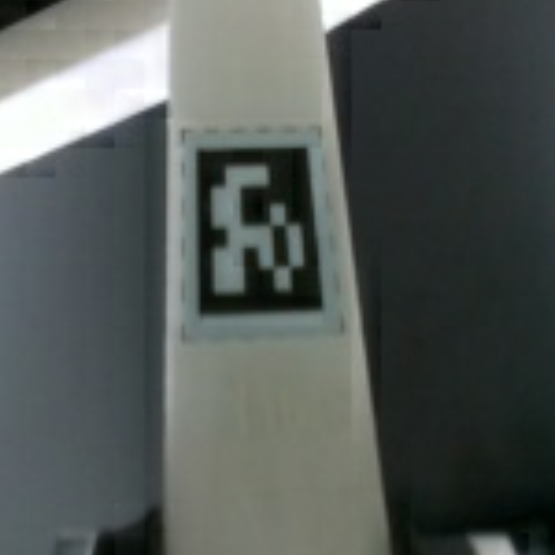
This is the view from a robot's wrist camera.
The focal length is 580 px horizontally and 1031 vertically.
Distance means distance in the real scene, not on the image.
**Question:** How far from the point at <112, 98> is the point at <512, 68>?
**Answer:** 18.9 centimeters.

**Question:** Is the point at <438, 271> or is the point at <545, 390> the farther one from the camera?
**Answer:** The point at <545, 390>.

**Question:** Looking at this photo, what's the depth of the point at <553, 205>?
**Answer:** 33.5 centimeters.

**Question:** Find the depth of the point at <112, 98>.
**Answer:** 23.7 centimeters.

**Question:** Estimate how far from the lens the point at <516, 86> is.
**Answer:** 29.6 centimeters.

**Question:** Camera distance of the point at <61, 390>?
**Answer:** 37.2 centimeters.

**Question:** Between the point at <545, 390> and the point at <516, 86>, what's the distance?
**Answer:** 16.8 centimeters.

